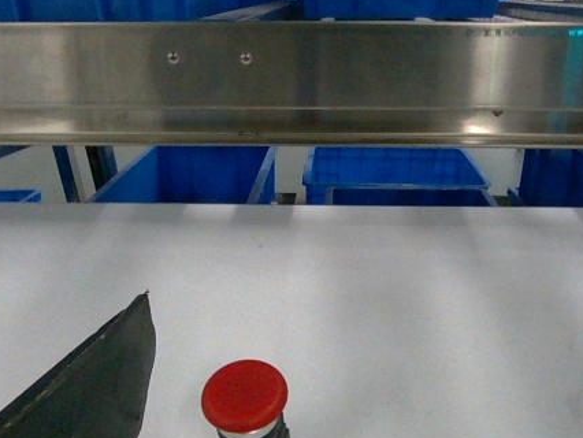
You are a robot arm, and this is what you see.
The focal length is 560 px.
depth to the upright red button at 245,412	234 millimeters.
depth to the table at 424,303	406 millimeters.
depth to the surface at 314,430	316 millimeters.
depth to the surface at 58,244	490 millimeters.
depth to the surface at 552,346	363 millimeters.
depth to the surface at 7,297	432 millimeters.
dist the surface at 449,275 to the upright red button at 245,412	247 millimeters.
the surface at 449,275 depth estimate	432 millimeters.
